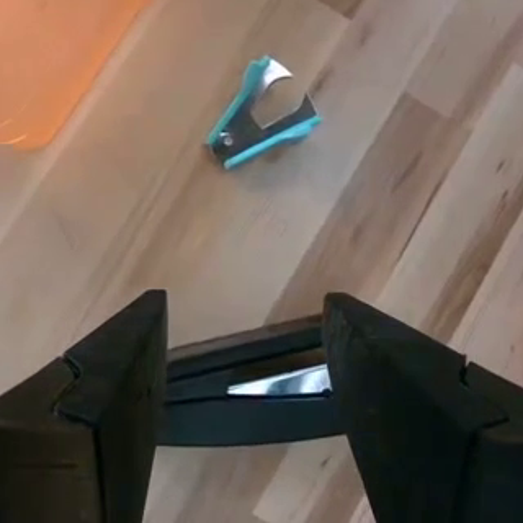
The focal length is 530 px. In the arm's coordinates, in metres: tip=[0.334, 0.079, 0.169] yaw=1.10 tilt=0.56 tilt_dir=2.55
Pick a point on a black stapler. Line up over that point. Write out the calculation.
Black stapler: at (244, 379)
Spot straight below the gripper: (198, 339)
Error right in the image ≈ 0.020 m
Error up in the image ≈ -0.019 m
Image right, in the arm's axes = (cos(yaw), sin(yaw)) = (cos(1.10), sin(1.10)) = (0.454, 0.891)
Image up, in the arm's axes = (-sin(yaw), cos(yaw)) = (-0.891, 0.454)
Move = error right × image right + error up × image up = 0.020 × (0.454, 0.891) + (-0.019) × (-0.891, 0.454) = (0.026, 0.009) m
Goal = tip + move = (0.334, 0.079) + (0.026, 0.009) = (0.360, 0.088) m
Distance to move = √(0.026² + 0.009²) = 0.028 m
Lined up before the move (within 0.02 m)? 0.028 ≥ 0.02, so no
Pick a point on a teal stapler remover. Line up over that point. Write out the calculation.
Teal stapler remover: at (257, 111)
Spot straight below the gripper: (198, 339)
Error right in the image ≈ 0.032 m
Error up in the image ≈ 0.118 m
Image right, in the arm's axes = (cos(yaw), sin(yaw)) = (cos(1.10), sin(1.10)) = (0.454, 0.891)
Image up, in the arm's axes = (-sin(yaw), cos(yaw)) = (-0.891, 0.454)
Move = error right × image right + error up × image up = 0.032 × (0.454, 0.891) + 0.118 × (-0.891, 0.454) = (-0.091, 0.082) m
Goal = tip + move = (0.334, 0.079) + (-0.091, 0.082) = (0.243, 0.161) m
Distance to move = √((-0.091)² + 0.082²) = 0.122 m
Lined up before the move (within 0.02 m)? 0.122 ≥ 0.02, so no
